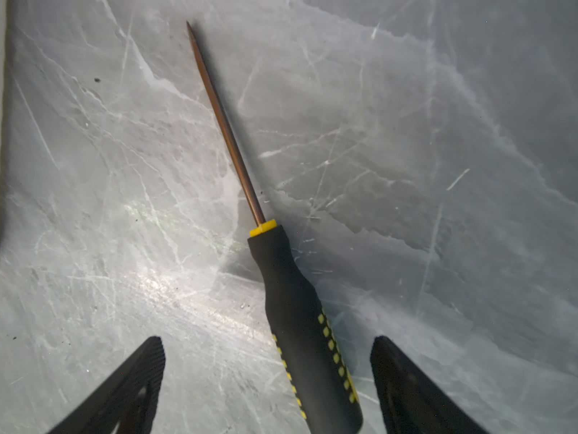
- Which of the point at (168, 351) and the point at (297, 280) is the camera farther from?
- The point at (168, 351)
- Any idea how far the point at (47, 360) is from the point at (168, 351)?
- 0.090 metres
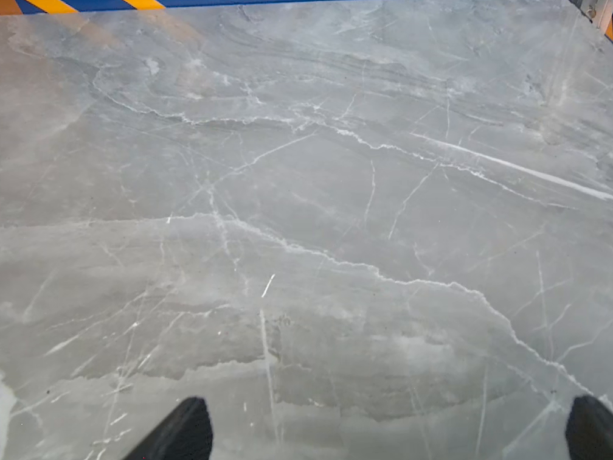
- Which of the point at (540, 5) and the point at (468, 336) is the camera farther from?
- The point at (540, 5)
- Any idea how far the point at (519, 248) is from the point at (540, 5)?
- 0.294 metres
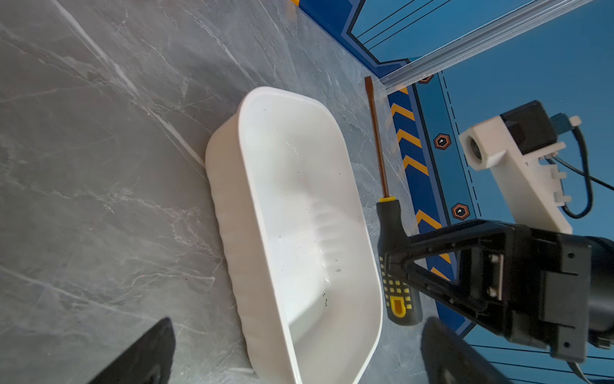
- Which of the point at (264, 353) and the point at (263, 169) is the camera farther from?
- The point at (263, 169)
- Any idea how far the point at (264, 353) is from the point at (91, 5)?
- 0.267 metres
